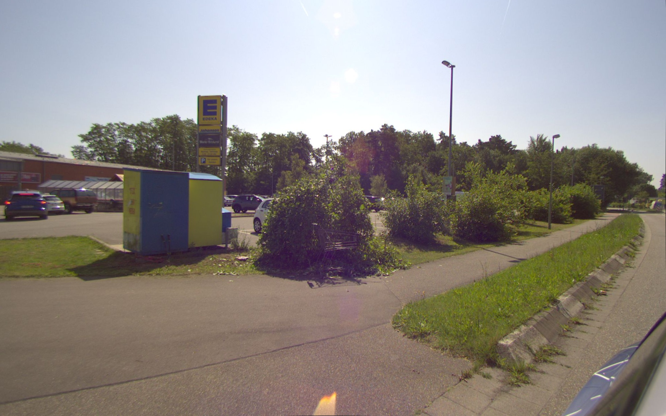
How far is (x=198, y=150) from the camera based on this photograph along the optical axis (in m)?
23.7

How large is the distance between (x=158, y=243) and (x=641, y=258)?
12.9m

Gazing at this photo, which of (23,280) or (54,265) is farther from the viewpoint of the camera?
(54,265)

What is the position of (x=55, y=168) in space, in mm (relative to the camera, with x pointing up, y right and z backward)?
(4574, -36596, -46144)

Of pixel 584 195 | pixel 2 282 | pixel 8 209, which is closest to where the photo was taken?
pixel 2 282

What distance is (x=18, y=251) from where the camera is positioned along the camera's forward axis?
28.8ft

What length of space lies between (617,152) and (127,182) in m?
94.4

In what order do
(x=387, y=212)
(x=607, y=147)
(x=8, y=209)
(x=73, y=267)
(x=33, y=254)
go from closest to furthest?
1. (x=73, y=267)
2. (x=33, y=254)
3. (x=387, y=212)
4. (x=8, y=209)
5. (x=607, y=147)

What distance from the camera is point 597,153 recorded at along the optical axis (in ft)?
250

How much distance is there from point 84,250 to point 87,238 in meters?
1.97

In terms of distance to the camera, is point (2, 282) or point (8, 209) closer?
point (2, 282)

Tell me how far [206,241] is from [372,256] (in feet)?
15.6

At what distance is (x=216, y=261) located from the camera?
863 centimetres

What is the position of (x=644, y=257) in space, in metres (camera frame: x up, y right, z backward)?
(-1.45, 8.85, -9.65)

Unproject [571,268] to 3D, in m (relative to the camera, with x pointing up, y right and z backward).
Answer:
(-1.29, 5.02, -7.13)

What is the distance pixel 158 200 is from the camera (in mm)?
8498

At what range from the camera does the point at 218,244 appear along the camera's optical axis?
34.6 ft

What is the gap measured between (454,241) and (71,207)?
28079 millimetres

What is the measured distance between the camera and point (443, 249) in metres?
12.9

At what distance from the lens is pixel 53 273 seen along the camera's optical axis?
22.2ft

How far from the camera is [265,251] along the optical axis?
30.5 ft

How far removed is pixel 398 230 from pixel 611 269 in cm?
840

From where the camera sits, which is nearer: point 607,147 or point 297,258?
point 297,258
